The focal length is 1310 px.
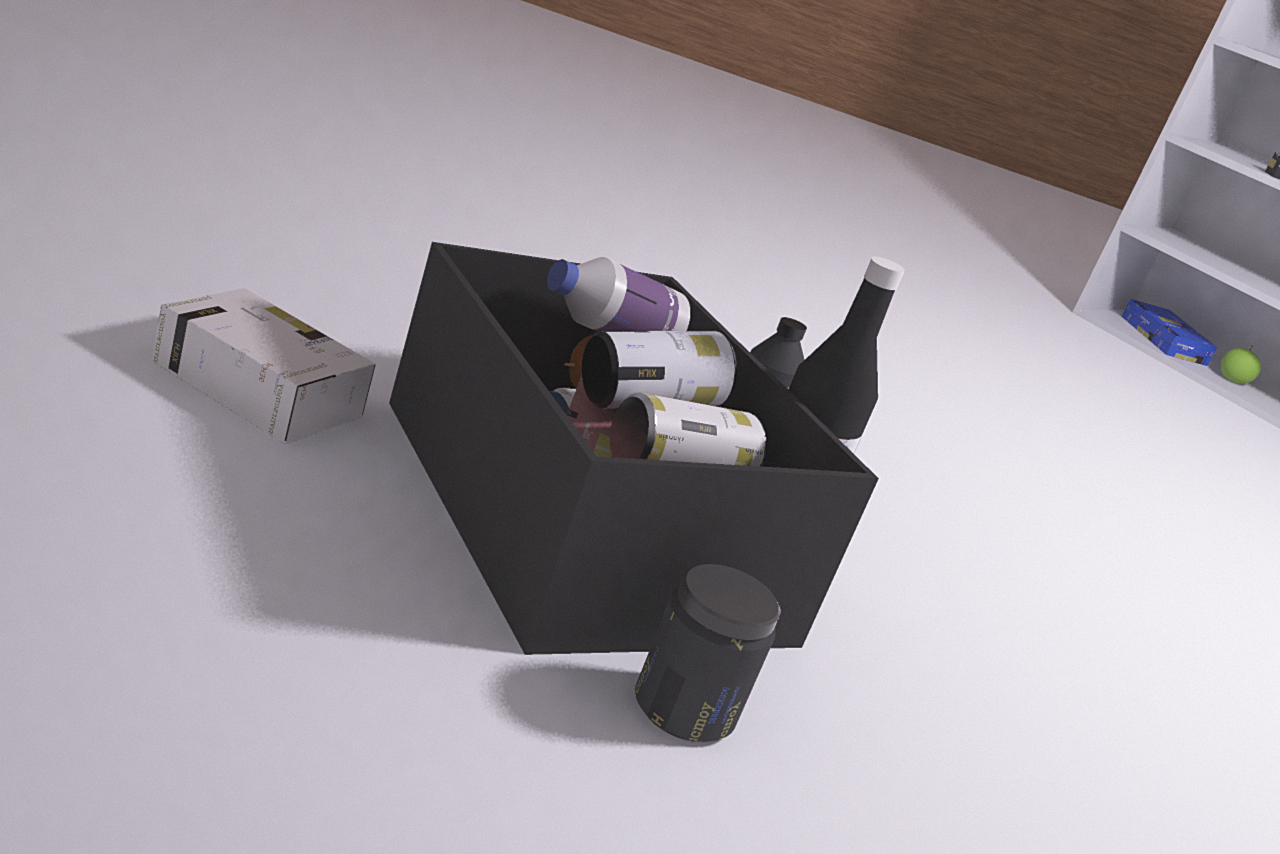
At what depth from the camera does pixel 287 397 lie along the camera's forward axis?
1118 millimetres

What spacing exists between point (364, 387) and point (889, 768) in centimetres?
56.9

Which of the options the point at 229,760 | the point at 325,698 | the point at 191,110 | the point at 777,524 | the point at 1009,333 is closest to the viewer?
the point at 229,760

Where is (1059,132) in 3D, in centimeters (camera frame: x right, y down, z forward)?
(117.8, -82.7, 367.8)

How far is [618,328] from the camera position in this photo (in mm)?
1212

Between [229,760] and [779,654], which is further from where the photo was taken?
[779,654]

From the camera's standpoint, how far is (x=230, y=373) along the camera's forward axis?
114.4 cm

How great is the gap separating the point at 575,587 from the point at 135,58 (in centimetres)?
143.8

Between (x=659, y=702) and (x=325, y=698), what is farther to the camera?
(x=659, y=702)

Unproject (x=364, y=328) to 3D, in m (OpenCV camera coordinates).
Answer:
(-0.294, -0.105, 1.397)

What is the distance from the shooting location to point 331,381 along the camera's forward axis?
3.765 ft

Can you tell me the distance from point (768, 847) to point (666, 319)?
1.722ft

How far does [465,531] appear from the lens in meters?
1.085

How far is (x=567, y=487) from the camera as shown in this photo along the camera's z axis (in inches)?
36.78

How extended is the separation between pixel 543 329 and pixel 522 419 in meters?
0.294

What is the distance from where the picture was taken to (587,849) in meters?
0.817

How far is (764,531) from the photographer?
1.015 metres
